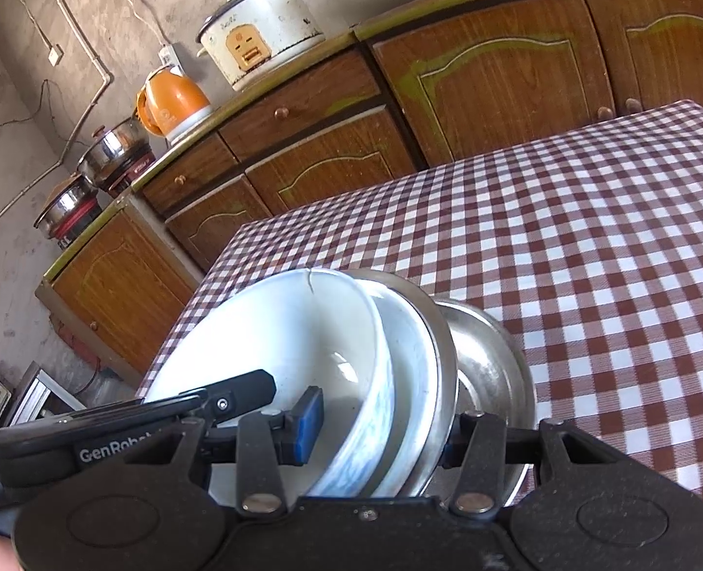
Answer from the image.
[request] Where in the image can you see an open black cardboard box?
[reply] I don't see any open black cardboard box in this image.
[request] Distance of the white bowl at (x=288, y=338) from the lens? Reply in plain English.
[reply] From where the picture was taken, the white bowl at (x=288, y=338) is about 16.6 centimetres away.
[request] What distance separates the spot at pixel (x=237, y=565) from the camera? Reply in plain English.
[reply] The depth at the spot at pixel (x=237, y=565) is 3.9 centimetres.
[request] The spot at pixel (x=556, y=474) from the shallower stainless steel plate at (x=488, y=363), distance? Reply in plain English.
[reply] The distance from the spot at pixel (x=556, y=474) to the shallower stainless steel plate at (x=488, y=363) is 15.4 centimetres.
